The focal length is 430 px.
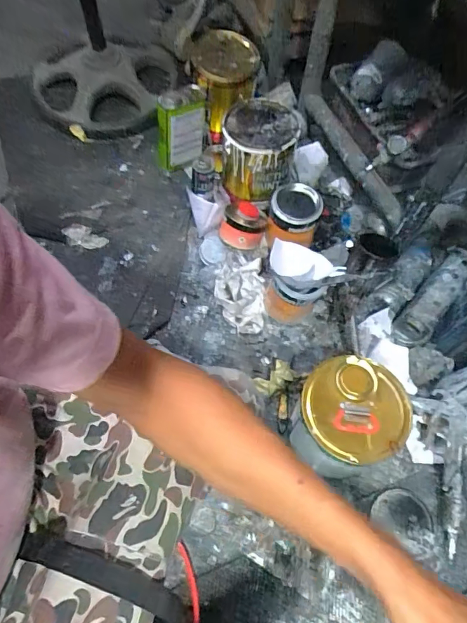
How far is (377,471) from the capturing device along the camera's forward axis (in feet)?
2.66

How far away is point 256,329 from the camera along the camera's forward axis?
2.970ft

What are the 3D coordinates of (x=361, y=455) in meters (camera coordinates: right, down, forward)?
(0.185, 0.208, 0.615)

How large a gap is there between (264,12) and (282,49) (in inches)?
3.95

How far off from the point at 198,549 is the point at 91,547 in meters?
0.38

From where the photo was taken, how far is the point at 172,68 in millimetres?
1259

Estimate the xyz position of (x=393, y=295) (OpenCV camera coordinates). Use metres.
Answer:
(0.334, -0.034, 0.887)

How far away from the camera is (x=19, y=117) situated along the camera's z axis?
1143 mm

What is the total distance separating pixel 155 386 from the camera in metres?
0.35

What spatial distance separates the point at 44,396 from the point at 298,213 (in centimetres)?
65.4

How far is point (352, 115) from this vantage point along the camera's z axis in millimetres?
986

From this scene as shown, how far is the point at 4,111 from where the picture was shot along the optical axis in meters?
1.13

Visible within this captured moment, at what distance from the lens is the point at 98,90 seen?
48.11 inches

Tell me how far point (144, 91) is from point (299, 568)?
121.2 cm

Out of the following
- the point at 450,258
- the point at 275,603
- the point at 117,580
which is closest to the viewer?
the point at 117,580

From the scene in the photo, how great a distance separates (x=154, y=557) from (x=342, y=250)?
31.41 inches

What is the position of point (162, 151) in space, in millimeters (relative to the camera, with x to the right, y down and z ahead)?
(-178, -399, 1061)

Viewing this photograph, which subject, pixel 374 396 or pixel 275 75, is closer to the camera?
pixel 374 396

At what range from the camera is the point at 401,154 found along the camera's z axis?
2.866ft

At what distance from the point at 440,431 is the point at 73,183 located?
1.01 meters

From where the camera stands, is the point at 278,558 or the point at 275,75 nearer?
the point at 278,558

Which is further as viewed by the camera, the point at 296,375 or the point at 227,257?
the point at 227,257

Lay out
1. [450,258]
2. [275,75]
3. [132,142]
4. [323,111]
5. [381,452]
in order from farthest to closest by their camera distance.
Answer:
[275,75]
[132,142]
[323,111]
[450,258]
[381,452]
